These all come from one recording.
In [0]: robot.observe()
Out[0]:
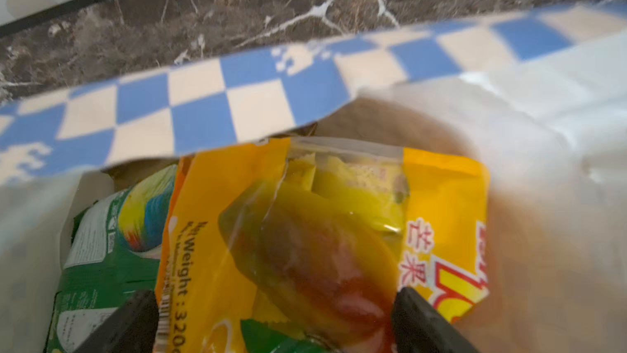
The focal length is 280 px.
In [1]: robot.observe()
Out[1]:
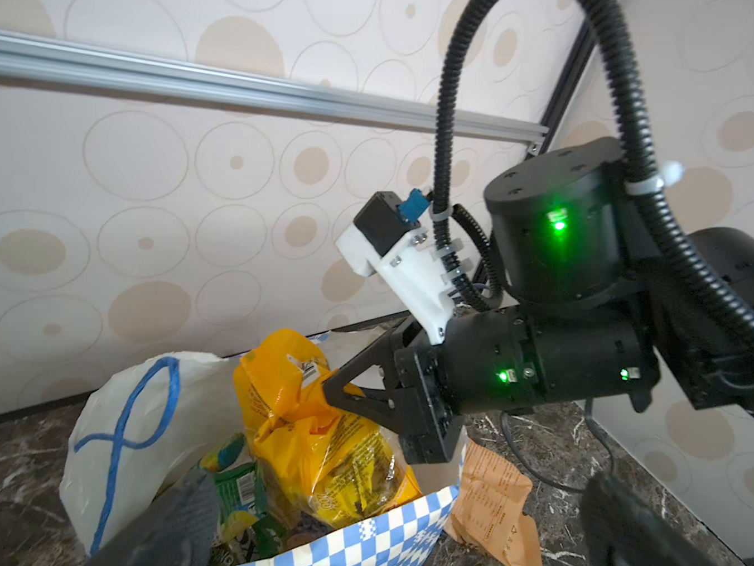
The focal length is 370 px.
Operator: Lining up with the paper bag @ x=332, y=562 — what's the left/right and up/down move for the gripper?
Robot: 4.5 centimeters left, 19.4 centimeters down.
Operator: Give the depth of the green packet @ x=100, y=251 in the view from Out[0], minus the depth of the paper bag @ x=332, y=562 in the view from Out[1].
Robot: -8.3 centimeters.
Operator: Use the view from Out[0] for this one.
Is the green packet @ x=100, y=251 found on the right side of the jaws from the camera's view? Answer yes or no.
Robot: No.
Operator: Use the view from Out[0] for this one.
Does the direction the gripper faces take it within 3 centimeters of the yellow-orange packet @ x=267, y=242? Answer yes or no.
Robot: Yes.
